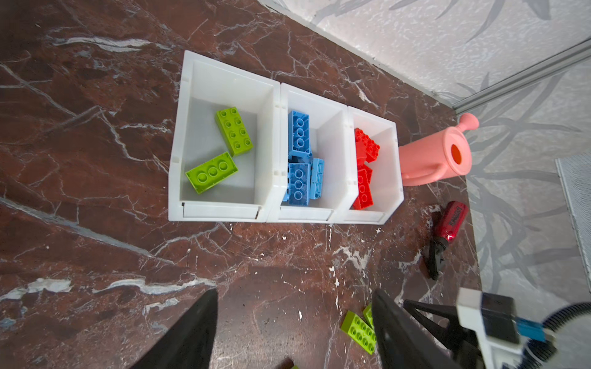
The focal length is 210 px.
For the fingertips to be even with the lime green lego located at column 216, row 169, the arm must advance 21.1 centimeters.
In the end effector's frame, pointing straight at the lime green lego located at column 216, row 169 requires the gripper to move down.
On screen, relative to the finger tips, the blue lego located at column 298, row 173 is higher.
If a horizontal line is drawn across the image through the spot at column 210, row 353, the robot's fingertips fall above it.
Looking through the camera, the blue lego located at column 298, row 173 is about 33.3 centimeters away.
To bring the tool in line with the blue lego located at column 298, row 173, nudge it right.
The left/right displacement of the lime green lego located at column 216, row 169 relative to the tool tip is 10.7 centimeters to the left.
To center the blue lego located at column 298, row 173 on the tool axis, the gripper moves 1.1 centimeters to the right and 4.8 centimeters down.
